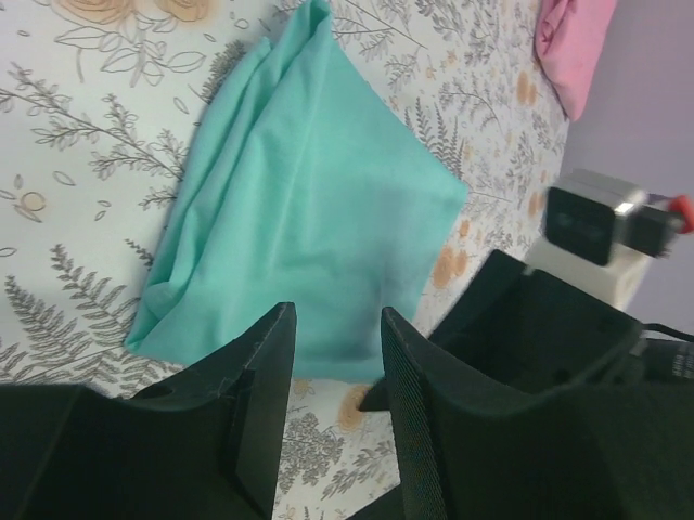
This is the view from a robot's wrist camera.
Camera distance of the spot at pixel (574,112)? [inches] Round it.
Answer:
26 in
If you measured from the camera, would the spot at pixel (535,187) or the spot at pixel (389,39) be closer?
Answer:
the spot at pixel (389,39)
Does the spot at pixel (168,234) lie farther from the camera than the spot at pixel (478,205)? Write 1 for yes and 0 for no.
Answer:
0
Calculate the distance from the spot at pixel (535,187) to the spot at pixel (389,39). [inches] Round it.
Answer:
16 in
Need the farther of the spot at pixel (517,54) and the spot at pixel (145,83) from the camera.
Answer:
the spot at pixel (517,54)
